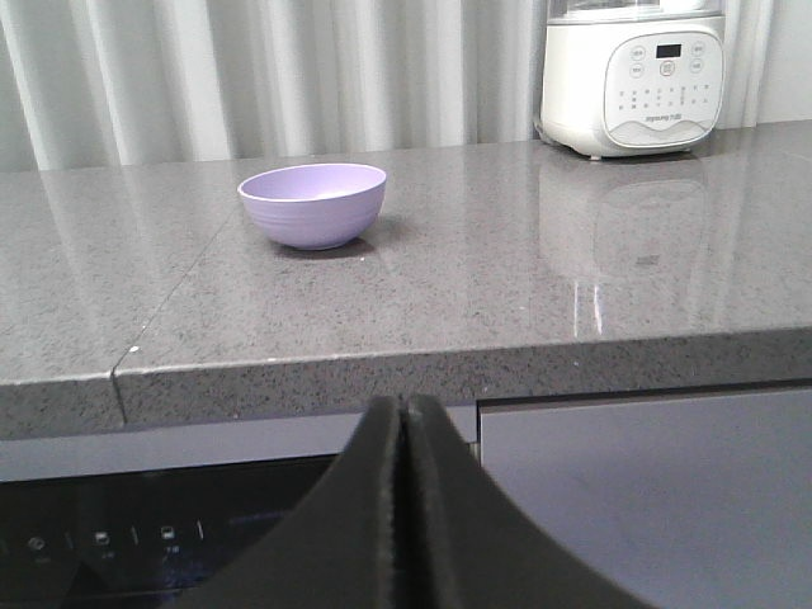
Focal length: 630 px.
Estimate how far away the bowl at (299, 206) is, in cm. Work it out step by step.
Real span ≈ 11.6 cm
Edge pixels: (245, 206), (381, 206)
Apparent span = 381 − 245 = 136 px
Distance = focal length × real span ÷ apparent span = 630 × 11.6 ÷ 136 = 53.7 cm
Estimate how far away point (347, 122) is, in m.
0.984
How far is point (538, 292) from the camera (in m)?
0.457
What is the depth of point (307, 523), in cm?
7.6
